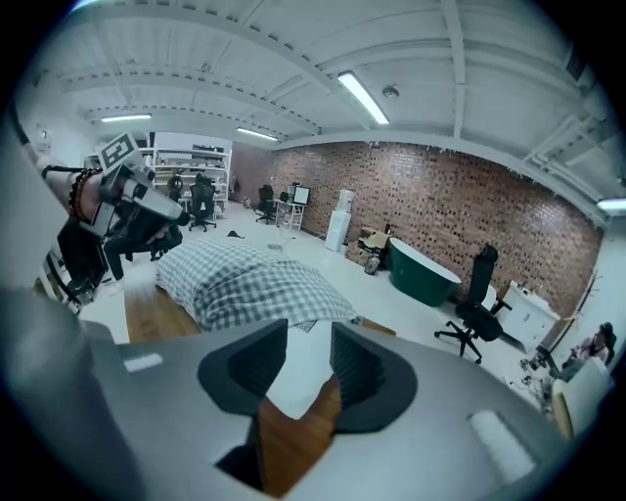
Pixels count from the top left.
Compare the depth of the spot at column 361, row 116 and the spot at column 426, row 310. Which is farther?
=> The spot at column 361, row 116.
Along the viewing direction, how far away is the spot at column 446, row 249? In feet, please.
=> Around 7.2 feet.
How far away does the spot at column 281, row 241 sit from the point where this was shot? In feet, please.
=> Around 10.8 feet.
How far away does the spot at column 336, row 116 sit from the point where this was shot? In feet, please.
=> Around 9.3 feet.
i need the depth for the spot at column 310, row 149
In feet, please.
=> Around 13.0 feet.
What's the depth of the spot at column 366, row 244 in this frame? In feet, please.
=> Around 9.3 feet.
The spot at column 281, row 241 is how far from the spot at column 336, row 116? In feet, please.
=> Around 10.8 feet.
